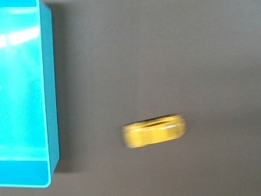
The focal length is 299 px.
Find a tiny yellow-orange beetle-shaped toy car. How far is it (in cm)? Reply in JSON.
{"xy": [154, 132], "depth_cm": 58.8}
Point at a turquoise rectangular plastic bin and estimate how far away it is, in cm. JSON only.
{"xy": [48, 88], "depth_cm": 53.2}
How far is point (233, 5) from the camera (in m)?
0.534
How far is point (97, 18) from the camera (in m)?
0.547
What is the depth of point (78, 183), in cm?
63.0
